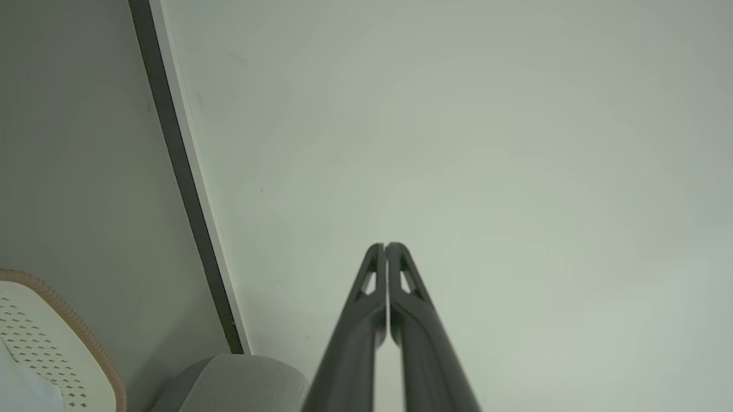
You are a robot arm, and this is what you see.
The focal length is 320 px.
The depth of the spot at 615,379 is 37 in.
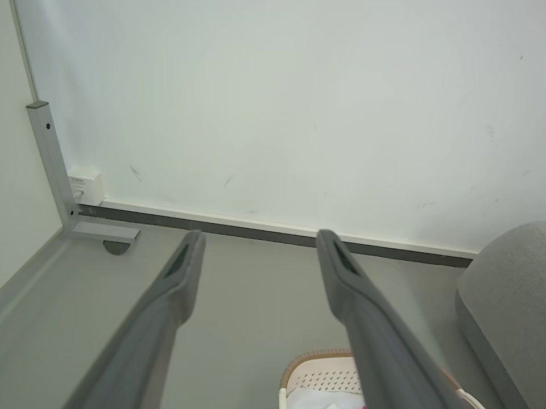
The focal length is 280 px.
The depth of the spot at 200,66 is 25 in.
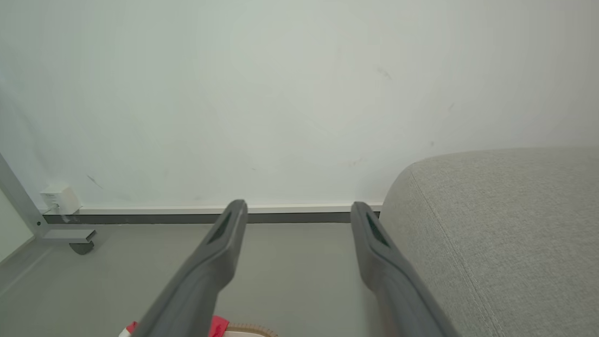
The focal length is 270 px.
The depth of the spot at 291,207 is 32 in.
